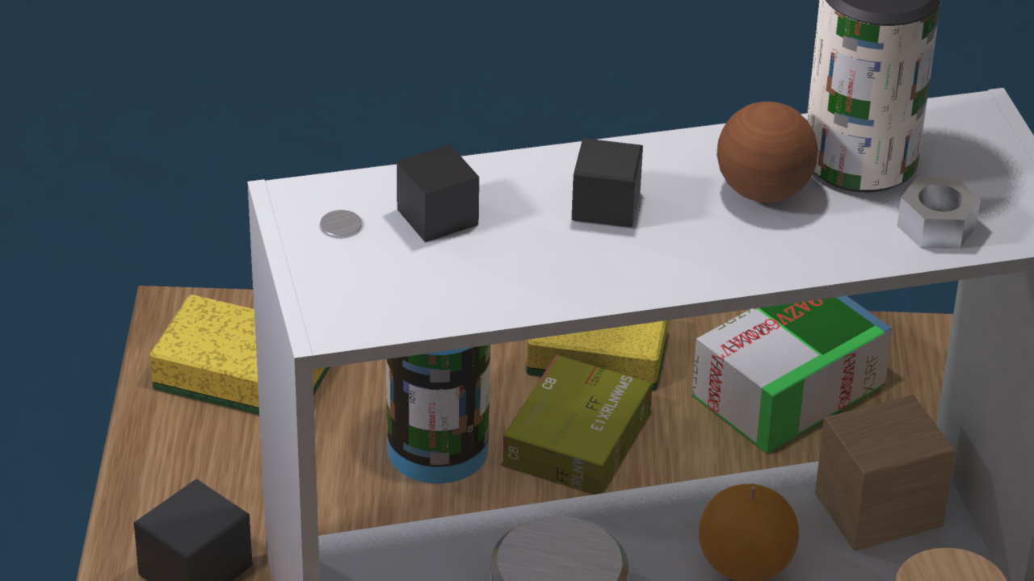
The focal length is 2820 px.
the box at column 790, row 366 or the cube at column 607, row 182 nearer to camera
1: the box 2: the cube
2: the cube

Of pixel column 448, row 453 and pixel column 216, row 18, which lies nearer to the camera?
1: pixel column 448, row 453 2: pixel column 216, row 18
1: pixel column 448, row 453

Which one is farther, camera-wise: pixel column 859, row 301 or pixel column 871, row 519?
1: pixel column 871, row 519 2: pixel column 859, row 301
2: pixel column 859, row 301

Measure the straight-line distance from the cube at column 607, row 182 to the box at column 790, row 366.
1: 0.6 m 2: 0.1 m 3: 0.2 m 4: 0.3 m
4: 0.3 m

Is the block at column 194, row 537 more than 1 m from where the picture was taken?
1: Yes 2: No
1: Yes

